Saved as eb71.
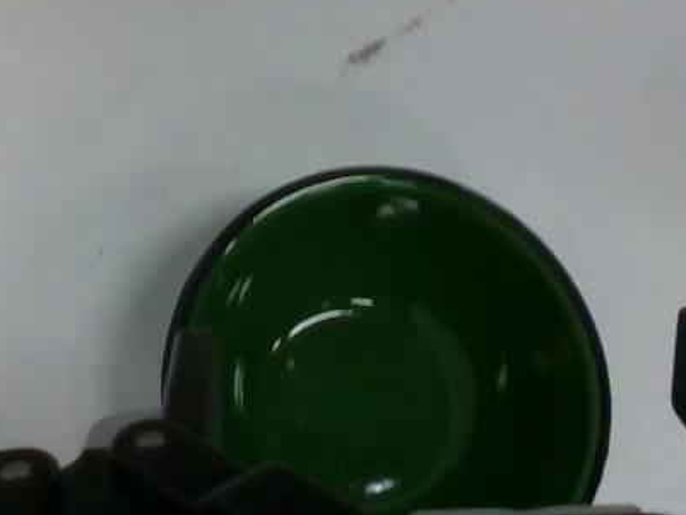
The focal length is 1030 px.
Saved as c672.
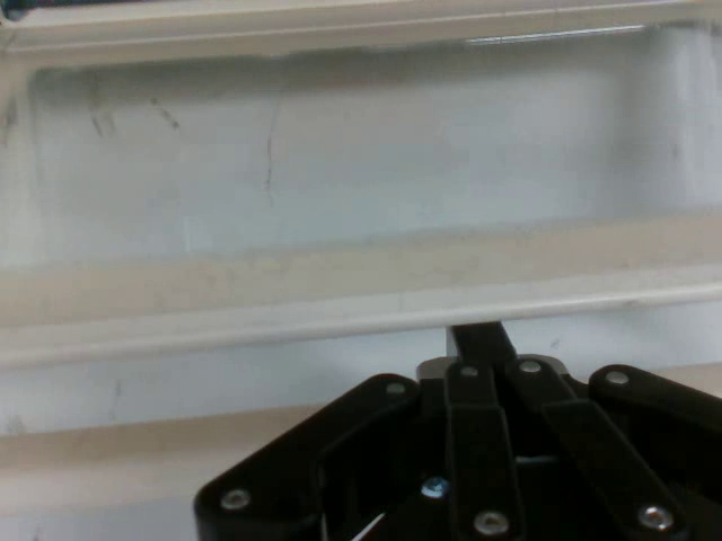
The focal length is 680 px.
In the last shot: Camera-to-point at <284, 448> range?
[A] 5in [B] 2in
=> A
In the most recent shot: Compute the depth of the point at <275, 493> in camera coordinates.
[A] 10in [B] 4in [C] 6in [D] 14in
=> B
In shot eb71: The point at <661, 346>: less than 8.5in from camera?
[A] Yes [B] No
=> B
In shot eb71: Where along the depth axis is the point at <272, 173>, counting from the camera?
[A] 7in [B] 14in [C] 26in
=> B
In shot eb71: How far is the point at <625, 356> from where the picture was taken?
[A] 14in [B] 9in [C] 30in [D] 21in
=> A
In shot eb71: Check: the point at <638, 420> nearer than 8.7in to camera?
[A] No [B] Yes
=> A
